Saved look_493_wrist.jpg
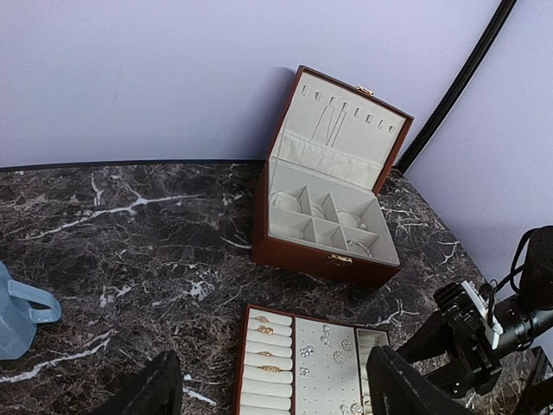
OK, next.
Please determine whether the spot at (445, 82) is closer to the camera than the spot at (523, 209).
No

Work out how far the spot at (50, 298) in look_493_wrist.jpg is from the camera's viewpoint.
About 0.222 m.

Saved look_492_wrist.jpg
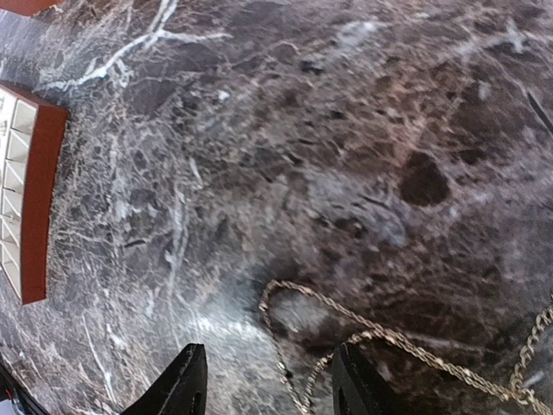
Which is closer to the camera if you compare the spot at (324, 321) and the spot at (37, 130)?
Pretty sure it's the spot at (324, 321).

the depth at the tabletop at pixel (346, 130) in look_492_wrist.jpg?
Maybe 0.091 m.

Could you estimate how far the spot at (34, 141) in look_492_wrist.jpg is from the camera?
The spot at (34, 141) in look_492_wrist.jpg sits about 0.144 m away.

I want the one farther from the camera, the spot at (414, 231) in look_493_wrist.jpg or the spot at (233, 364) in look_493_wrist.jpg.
Farther: the spot at (414, 231) in look_493_wrist.jpg

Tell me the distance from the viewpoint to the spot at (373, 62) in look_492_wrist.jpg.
I'd say 0.086 m.

